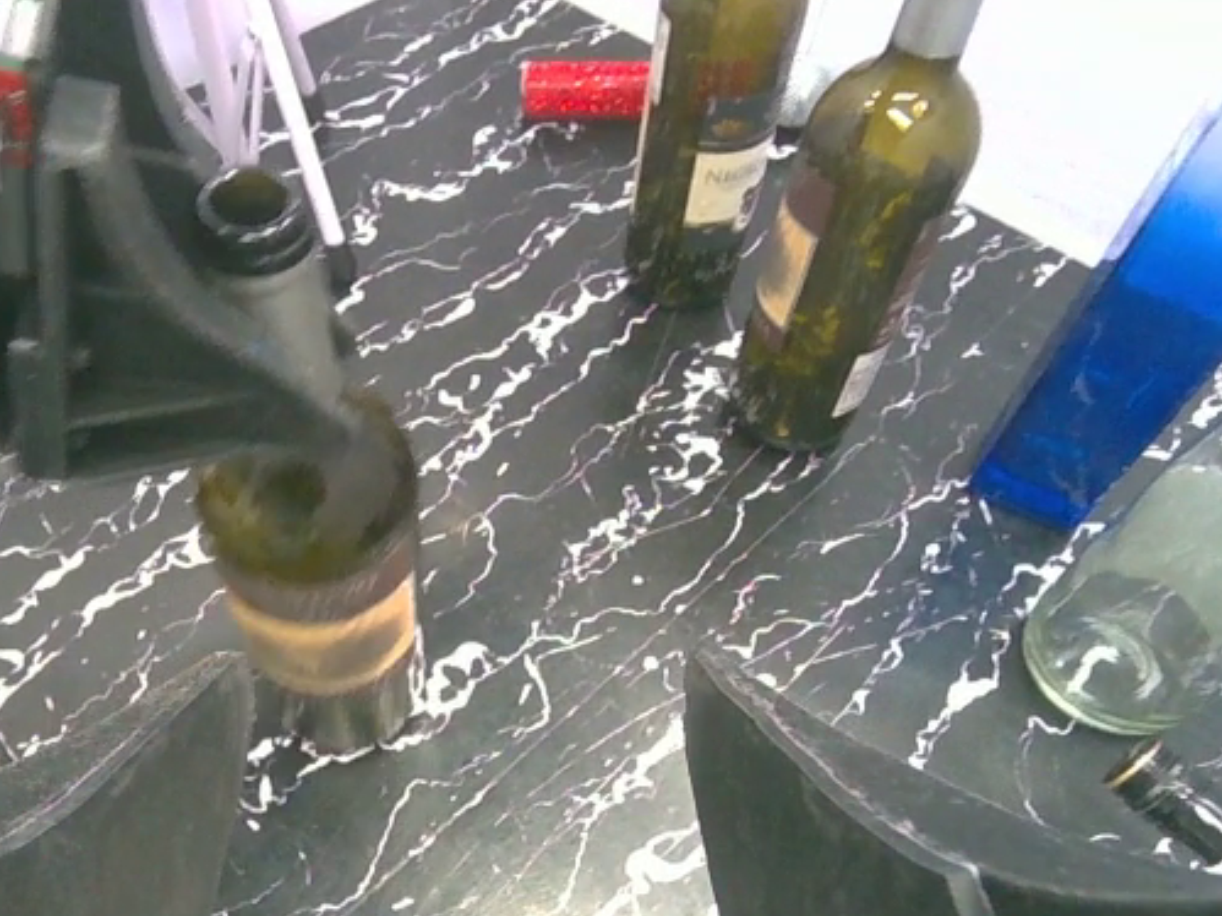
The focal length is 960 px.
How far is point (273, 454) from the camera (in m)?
0.263
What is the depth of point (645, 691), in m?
0.470
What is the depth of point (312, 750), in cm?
45.4
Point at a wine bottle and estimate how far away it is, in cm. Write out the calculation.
Pixel: (1149, 780)
Edges: (1171, 837), (1211, 787)
Size in pixels = sqrt((1211 - 1171)^2 + (837 - 787)^2) = 64 px
Real size ≈ 2.5 cm
Distance from the camera = focal length * real size / size in pixels = 960 * 2.5 / 64 = 37.5 cm
